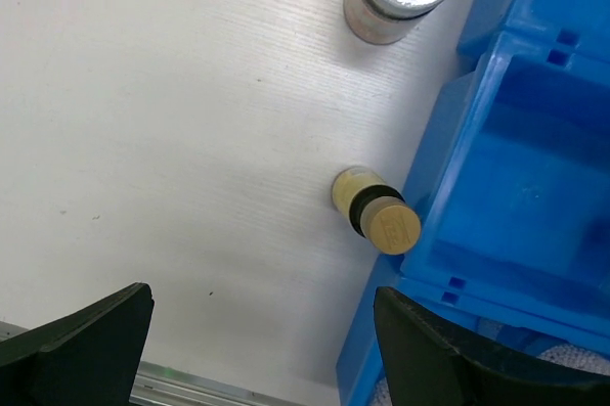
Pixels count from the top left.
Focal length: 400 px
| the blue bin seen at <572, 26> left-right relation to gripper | right |
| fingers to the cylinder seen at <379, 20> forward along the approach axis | 20.5 centimeters |
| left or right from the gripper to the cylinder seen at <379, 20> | right |
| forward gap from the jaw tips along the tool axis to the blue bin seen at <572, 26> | 15.4 centimeters |
